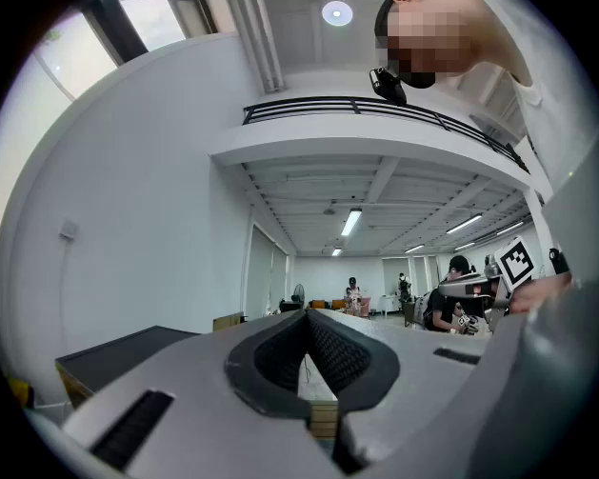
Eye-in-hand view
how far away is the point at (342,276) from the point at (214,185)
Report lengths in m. approximately 4.966 m
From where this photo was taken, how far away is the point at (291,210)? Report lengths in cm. approximately 305.2 cm
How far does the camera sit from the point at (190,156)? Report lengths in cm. approximately 105.2 cm
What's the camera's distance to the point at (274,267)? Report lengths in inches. approximately 170.8 in
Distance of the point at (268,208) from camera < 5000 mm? yes
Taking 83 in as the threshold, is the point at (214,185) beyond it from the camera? no
